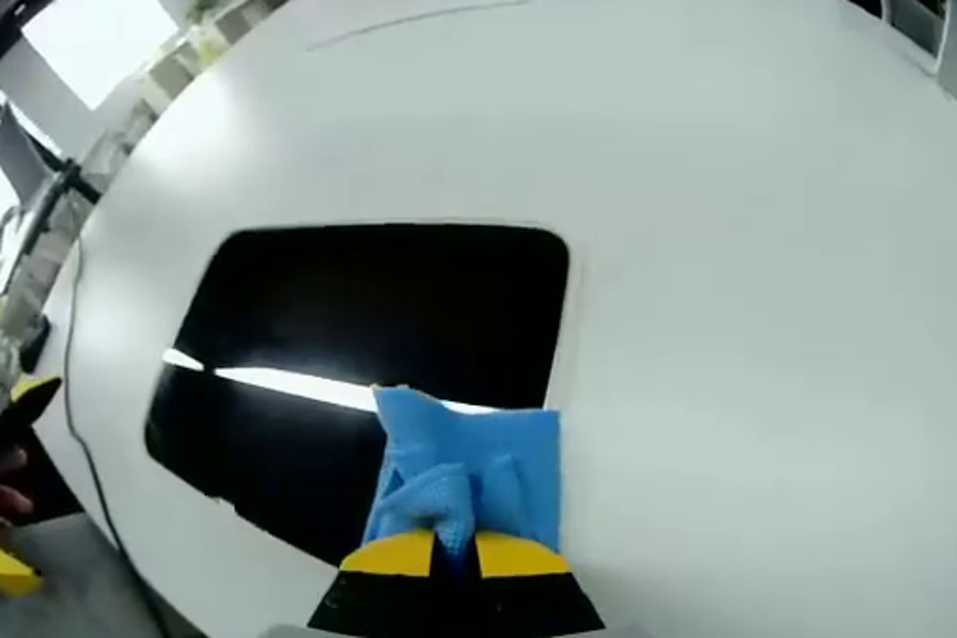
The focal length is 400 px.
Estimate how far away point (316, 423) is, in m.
0.165
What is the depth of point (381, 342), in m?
0.170
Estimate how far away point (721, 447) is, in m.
0.116
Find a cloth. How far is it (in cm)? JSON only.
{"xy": [458, 475], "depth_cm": 10.8}
